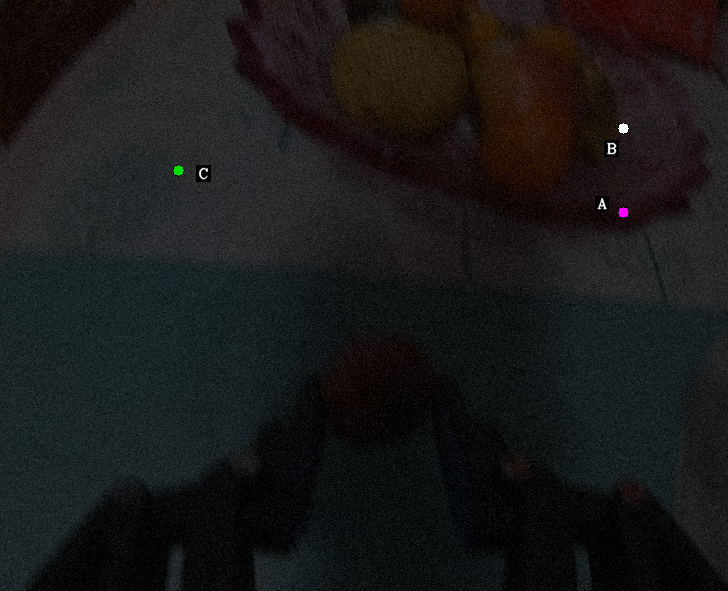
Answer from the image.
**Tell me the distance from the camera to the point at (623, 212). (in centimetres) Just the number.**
11.7

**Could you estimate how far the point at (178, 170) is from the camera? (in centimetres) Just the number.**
20.2

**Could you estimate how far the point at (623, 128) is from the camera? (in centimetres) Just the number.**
19.5

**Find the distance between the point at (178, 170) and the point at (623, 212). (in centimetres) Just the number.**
21.8

